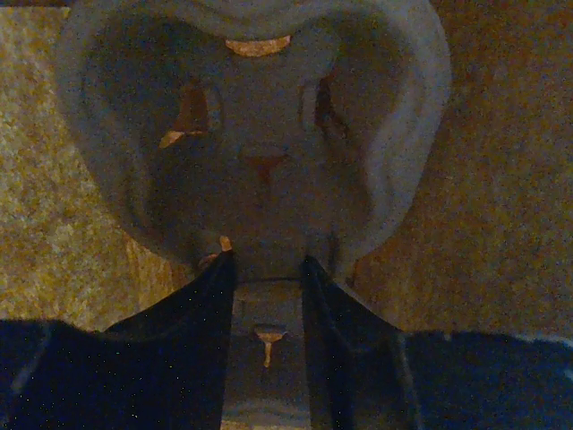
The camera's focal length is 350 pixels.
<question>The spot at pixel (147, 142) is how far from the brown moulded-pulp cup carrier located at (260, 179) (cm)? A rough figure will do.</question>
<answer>5 cm.</answer>
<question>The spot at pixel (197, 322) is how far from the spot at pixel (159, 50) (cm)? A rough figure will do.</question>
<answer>9 cm.</answer>
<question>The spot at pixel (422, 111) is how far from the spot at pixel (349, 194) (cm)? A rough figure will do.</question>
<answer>5 cm.</answer>
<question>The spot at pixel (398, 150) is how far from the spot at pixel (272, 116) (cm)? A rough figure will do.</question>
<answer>5 cm.</answer>
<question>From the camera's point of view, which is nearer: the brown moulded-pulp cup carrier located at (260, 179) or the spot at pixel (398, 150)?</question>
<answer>The spot at pixel (398, 150).</answer>
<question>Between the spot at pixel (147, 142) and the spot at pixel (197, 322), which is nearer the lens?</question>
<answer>The spot at pixel (197, 322).</answer>
